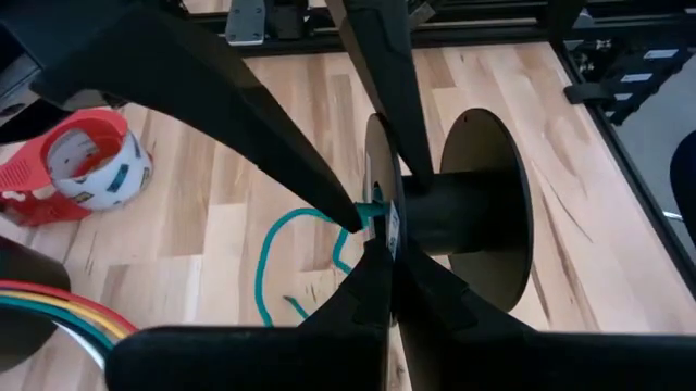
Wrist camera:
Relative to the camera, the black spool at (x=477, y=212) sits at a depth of 0.11 m.
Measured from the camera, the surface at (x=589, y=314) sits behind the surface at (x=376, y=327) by 0.25 m.
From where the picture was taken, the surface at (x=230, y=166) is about 0.38 m away.
